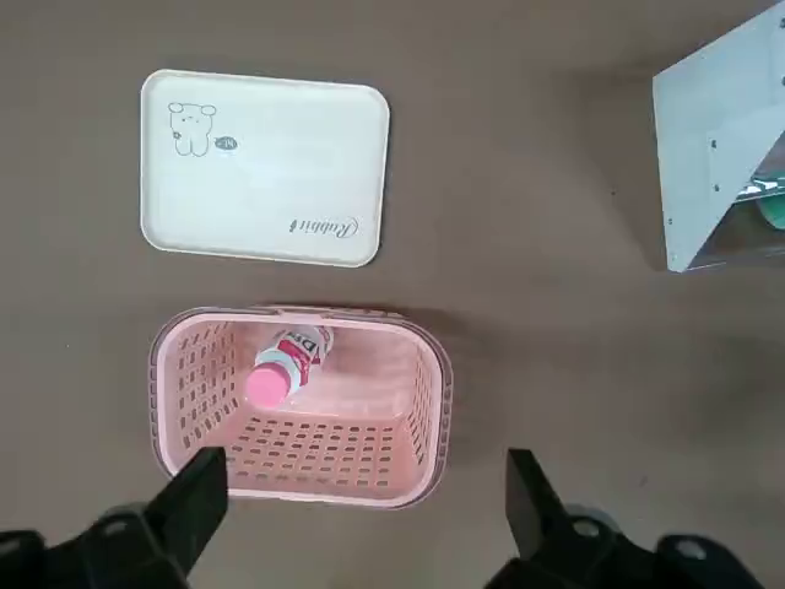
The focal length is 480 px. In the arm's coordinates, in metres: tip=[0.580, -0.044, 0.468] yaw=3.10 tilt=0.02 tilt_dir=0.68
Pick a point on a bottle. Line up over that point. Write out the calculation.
Bottle: at (298, 350)
Spot straight below the gripper: (400, 289)
Gap right in the image: about -0.101 m
Gap up in the image: about -0.046 m
Image right, in the arm's axes = (cos(yaw), sin(yaw)) = (cos(3.10), sin(3.10)) = (-0.999, 0.042)
Image up, in the arm's axes = (-sin(yaw), cos(yaw)) = (-0.042, -0.999)
Move = gap right * image right + gap up * image up = -0.101 * (-0.999, 0.042) + (-0.046) * (-0.042, -0.999) = (0.103, 0.042) m
Goal = tip + move = (0.580, -0.044) + (0.103, 0.042) = (0.683, -0.002) m
Length of the move = sqrt(0.103^2 + 0.042^2) = 0.111 m
Lined up to begin with (within 0.02 m)? 0.111 >= 0.02, so no
